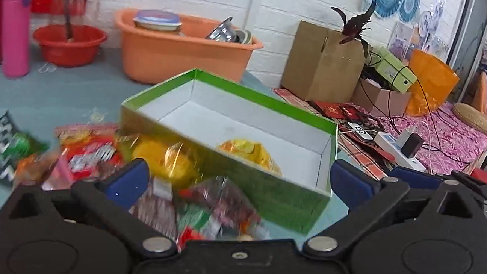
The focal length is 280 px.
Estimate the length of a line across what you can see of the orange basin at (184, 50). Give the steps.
Physical size: about 28.3 cm
Edge pixels: (121, 44), (249, 58)
Size in pixels = sqrt((249 - 121)^2 + (58 - 44)^2) = 129 px
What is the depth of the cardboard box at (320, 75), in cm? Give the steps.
Physical size: about 25.8 cm
Edge pixels: (312, 101), (336, 30)
Size in pixels = sqrt((336 - 312)^2 + (101 - 30)^2) = 75 px
Depth = focal length * physical size / size in pixels = 280 * 25.8 / 75 = 96.3 cm
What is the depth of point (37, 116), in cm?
36.3
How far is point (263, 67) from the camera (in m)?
1.00
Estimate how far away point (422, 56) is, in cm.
118.6
